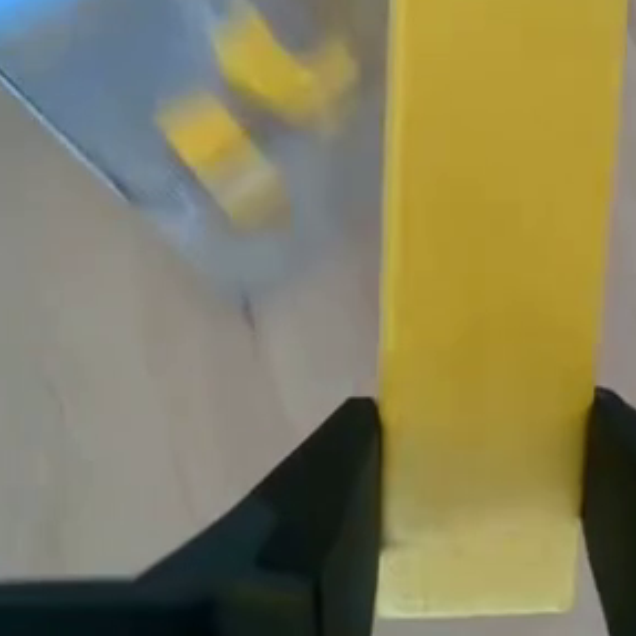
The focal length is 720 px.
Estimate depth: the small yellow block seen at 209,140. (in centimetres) about 35.3 centimetres
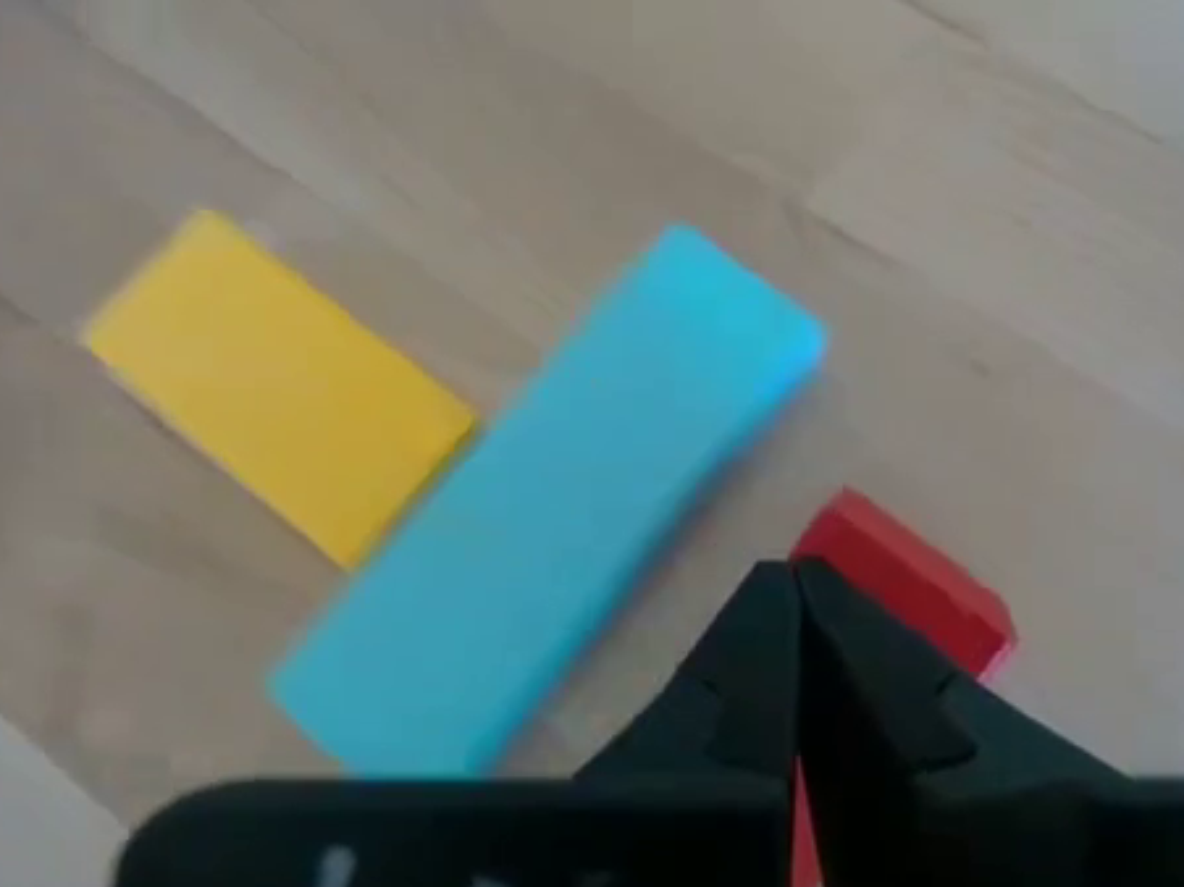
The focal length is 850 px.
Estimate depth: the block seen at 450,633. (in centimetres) about 10.9 centimetres
